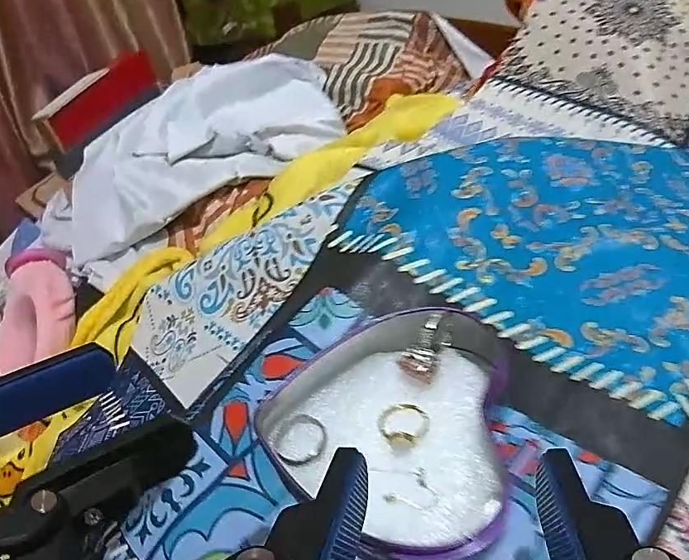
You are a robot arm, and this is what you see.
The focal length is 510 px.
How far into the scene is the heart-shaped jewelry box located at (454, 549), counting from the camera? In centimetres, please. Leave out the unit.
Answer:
14.1
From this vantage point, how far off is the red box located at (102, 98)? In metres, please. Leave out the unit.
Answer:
0.986
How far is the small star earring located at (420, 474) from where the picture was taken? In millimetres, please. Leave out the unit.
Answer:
172
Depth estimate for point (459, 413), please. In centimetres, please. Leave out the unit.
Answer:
18.6
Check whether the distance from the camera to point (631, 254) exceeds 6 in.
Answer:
yes
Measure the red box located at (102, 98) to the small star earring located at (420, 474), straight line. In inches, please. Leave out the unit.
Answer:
43.2
